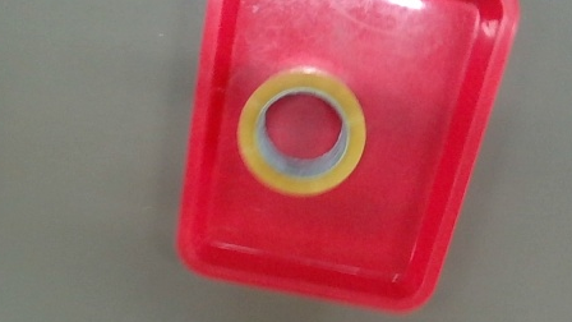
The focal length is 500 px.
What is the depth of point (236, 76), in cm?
47.3
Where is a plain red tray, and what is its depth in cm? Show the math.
Location: (410, 31)
Edges: (196, 94), (478, 148)
Span in the image = sqrt((478 - 196)**2 + (148 - 94)**2) = 287 px
Physical span ~ 26.5 cm
Distance from the camera = focal length * physical span / span in the image = 500 * 26.5 / 287 = 46.2 cm
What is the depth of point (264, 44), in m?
0.463
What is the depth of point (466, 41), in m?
0.453
